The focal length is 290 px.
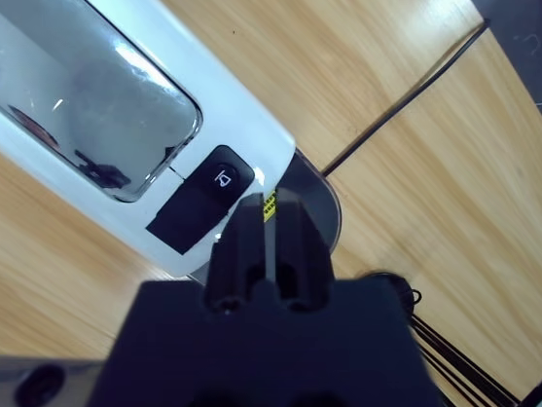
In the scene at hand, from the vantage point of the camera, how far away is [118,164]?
0.366 ft

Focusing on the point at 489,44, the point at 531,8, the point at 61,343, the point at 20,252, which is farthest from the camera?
the point at 531,8

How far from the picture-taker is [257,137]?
0.12 metres

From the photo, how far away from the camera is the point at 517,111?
1.306 feet

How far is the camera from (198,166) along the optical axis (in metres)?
0.12

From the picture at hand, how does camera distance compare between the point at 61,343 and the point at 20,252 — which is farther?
the point at 61,343

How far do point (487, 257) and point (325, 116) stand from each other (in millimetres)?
328

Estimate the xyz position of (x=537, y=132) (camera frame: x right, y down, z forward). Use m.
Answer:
(0.376, -0.100, 0.411)

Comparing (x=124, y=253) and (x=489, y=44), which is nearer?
(x=124, y=253)

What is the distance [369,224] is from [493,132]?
21.1 centimetres

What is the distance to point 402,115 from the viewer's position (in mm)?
366

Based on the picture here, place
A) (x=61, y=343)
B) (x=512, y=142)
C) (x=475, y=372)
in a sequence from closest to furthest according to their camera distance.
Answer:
(x=61, y=343)
(x=512, y=142)
(x=475, y=372)

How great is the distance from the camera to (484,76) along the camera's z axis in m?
0.38

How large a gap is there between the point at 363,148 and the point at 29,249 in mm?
401

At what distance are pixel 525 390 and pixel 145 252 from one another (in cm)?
72.9

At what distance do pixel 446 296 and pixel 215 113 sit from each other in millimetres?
459

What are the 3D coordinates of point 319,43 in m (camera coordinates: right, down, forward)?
(0.054, -0.180, 0.332)

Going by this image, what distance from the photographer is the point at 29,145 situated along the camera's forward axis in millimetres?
107

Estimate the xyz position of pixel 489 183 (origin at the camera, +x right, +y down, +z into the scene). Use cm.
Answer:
(30.6, -2.8, 41.0)

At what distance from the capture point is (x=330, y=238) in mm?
190

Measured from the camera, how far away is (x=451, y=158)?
391mm

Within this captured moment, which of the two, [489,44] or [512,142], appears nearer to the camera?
[489,44]

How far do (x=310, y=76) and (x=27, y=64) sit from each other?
28.6cm
